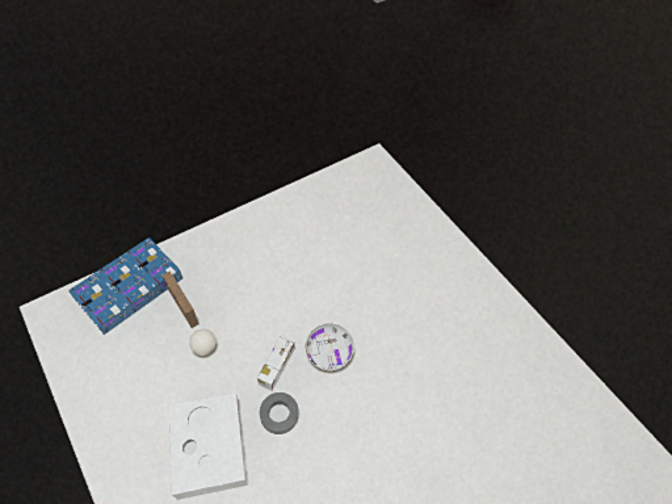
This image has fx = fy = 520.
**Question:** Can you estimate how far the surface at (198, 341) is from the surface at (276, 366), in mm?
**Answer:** 130 mm

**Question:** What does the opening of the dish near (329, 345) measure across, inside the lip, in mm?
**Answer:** 78 mm

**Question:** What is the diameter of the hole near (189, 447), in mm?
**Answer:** 21 mm

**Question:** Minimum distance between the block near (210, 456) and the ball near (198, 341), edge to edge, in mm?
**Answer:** 80 mm

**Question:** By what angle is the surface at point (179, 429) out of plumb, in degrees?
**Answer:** 90 degrees

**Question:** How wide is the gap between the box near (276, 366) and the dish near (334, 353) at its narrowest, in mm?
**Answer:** 18 mm

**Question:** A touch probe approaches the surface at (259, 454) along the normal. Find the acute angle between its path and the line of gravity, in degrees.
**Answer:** 0 degrees

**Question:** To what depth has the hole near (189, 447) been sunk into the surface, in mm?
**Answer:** 15 mm

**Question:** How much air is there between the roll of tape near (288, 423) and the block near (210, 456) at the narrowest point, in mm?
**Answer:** 30 mm

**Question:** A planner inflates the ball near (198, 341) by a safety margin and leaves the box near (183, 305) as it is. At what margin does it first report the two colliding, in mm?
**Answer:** 21 mm

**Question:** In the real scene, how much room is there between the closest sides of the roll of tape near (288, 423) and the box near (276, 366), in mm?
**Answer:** 9 mm

